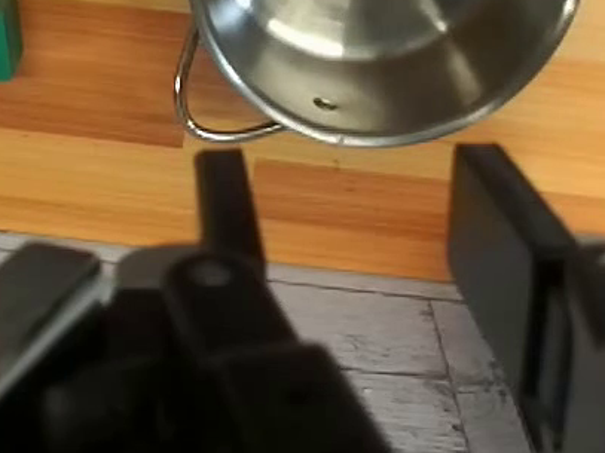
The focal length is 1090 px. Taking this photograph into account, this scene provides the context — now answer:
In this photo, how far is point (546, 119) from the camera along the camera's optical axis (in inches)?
18.10

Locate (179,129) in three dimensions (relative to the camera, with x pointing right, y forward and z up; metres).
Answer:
(-0.052, 0.454, 0.041)

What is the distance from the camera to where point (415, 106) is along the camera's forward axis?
15.73 inches

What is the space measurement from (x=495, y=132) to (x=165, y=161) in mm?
139

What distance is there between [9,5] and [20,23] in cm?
1.8

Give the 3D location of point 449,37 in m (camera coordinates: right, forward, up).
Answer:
(0.055, 0.414, 0.072)

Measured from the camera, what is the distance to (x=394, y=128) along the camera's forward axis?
393mm

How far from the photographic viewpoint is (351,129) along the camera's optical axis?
0.390m

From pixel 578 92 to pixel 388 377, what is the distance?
0.456ft

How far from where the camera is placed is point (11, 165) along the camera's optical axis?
45.8 centimetres

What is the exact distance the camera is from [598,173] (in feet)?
1.552

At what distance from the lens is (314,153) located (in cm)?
46.2

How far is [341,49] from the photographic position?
0.416 m

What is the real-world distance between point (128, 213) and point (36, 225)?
0.041 m

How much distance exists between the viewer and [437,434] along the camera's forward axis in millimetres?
417

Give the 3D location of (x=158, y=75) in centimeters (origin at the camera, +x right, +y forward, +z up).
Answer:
(-5.9, 44.0, 6.2)
